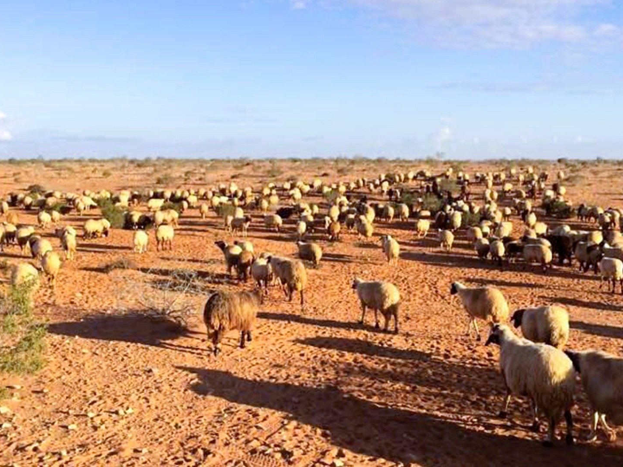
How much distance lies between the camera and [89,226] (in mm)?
25731

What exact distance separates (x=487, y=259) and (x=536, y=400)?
15.9 metres

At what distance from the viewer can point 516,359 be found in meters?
8.73

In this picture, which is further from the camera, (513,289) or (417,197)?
(417,197)

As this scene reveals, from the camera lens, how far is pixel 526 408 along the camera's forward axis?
368 inches

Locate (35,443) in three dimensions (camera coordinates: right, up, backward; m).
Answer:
(-3.76, -2.87, -7.96)

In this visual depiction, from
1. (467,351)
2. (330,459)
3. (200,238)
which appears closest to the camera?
(330,459)

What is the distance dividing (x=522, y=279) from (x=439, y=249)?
18.0ft

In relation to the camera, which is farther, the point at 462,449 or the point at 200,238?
the point at 200,238

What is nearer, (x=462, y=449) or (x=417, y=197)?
(x=462, y=449)

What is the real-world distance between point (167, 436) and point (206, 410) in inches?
36.8

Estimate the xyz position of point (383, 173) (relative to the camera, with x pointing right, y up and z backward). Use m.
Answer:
(7.91, 6.55, -64.02)

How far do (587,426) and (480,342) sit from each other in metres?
4.11

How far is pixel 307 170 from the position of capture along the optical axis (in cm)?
6925

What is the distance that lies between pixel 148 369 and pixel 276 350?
8.59ft

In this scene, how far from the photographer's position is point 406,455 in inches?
309

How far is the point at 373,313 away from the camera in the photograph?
15.5 m

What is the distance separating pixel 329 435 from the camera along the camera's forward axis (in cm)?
837

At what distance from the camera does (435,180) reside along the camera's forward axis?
46.7 meters

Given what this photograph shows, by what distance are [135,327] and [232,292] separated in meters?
2.80

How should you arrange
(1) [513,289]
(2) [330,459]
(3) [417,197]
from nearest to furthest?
1. (2) [330,459]
2. (1) [513,289]
3. (3) [417,197]

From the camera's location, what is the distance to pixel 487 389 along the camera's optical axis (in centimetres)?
1015

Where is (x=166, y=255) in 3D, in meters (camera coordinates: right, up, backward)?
(-5.72, -0.88, -23.07)
